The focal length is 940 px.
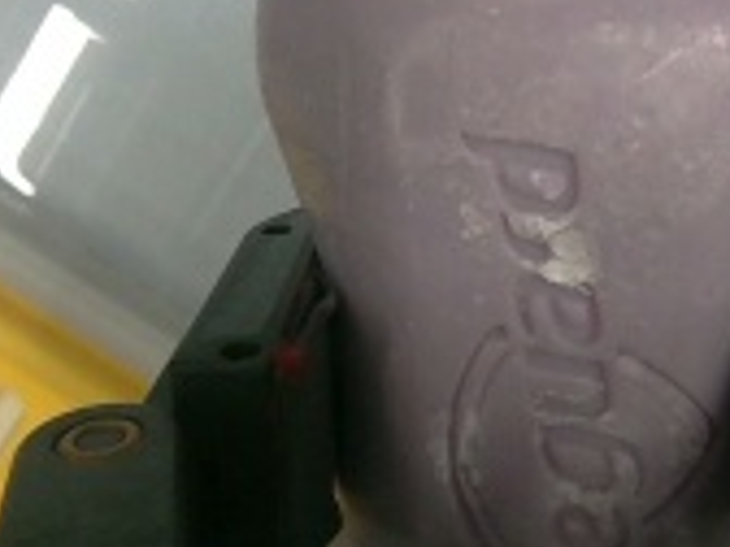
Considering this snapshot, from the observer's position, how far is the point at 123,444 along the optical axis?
73mm

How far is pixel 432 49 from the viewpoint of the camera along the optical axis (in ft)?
0.230

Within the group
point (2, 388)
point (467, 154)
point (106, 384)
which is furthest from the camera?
point (2, 388)

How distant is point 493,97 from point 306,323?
0.026 meters

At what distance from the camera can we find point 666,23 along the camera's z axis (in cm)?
6.7

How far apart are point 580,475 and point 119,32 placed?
0.470 feet

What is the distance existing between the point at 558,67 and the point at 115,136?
0.138 m

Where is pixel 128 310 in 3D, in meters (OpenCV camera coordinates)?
(-0.048, 0.007, 0.197)

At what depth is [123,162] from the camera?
19.2 centimetres

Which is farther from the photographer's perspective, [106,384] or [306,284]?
[106,384]

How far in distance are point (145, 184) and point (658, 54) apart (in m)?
0.141

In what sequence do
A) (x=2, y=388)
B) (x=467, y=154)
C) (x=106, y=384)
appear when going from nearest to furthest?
(x=467, y=154) → (x=106, y=384) → (x=2, y=388)

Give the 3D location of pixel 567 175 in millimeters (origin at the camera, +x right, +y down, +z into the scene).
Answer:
(15, -7, 70)

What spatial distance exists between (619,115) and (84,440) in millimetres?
47

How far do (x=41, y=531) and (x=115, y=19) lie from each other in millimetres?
142

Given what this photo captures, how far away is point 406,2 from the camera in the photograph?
7.1 centimetres

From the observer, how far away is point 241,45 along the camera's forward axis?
0.607 ft

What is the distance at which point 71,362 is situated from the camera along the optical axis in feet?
0.545

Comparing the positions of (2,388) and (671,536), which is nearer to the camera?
(671,536)

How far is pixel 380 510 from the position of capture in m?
0.086

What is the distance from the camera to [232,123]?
0.188m

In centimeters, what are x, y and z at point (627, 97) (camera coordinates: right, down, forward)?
(2.0, -1.3, 6.8)
